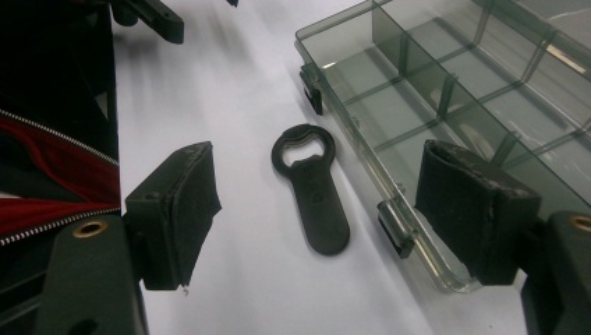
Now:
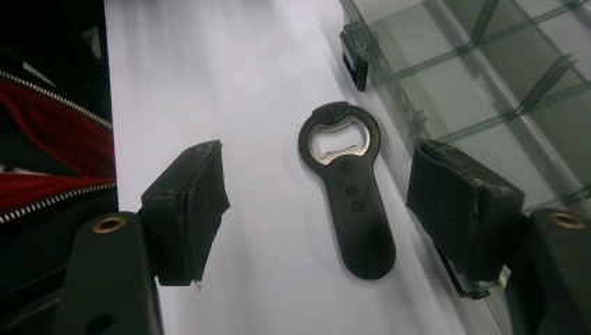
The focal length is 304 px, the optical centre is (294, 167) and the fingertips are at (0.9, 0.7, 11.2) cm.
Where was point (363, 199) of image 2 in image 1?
[322, 192]
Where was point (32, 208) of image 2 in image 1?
[44, 228]
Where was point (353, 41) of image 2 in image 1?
[308, 76]
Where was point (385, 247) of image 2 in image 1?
[341, 227]
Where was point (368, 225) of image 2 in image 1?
[327, 211]
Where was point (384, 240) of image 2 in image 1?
[340, 223]
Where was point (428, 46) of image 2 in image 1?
[369, 80]
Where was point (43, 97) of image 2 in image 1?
[60, 140]
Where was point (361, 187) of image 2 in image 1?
[320, 184]
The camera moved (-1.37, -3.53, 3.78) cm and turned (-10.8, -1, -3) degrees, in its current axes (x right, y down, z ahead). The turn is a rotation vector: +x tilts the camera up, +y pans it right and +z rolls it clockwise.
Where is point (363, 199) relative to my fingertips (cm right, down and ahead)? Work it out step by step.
Same point in image 1: (322, 192)
Lens distortion: small
Without the rotation = (322, 192) rotated by (10.8, 1, 3) degrees = (328, 136)
Shift in y = 136 - 199 = -63 px
Pixels from centre = 136 - 167 = -31 px
Depth = (focal length · move down - pixels from centre · move ahead) / shift = (304 · (-3.53) - (-31) · 3.78) / (-63) = (-1073.12 - (-117.18)) / (-63) = -955.94 / (-63) = 15.2 cm
Right of the camera = (x - centre x) · depth / focal length = (363 - 294) · 15.2 / 304 = 3.4 cm
Down from the camera = (y - centre y) · depth / focal length = (199 - 167) · 15.2 / 304 = 1.6 cm
From the fingertips = (right, down, depth) - fingertips = (3.4, 1.6, 15.2) - (0.9, 0.7, 11.2) = (2.5, 0.9, 4.0) cm
Would closing now pinch that exact spot? no
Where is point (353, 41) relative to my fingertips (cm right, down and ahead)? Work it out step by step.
Same point in image 1: (308, 76)
Lens distortion: small
Without the rotation = (308, 76) rotated by (10.8, 1, 3) degrees = (321, 10)
Shift in x = 321 - 353 = -32 px
Pixels from centre = 321 - 294 = 27 px
Depth = (focal length · move right - pixels from centre · move ahead) / shift = (304 · (-1.37) - 27 · 3.78) / (-32) = (-416.48 - 102.06) / (-32) = -518.54 / (-32) = 16.2 cm
Right of the camera = (x - centre x) · depth / focal length = (353 - 294) · 16.2 / 304 = 3.1 cm
Down from the camera = (y - centre y) · depth / focal length = (41 - 167) · 16.2 / 304 = -6.7 cm
From the fingertips = (right, down, depth) - fingertips = (3.1, -6.7, 16.2) - (0.9, 0.7, 11.2) = (2.2, -7.4, 5.0) cm
Would closing now pinch that exact spot? no
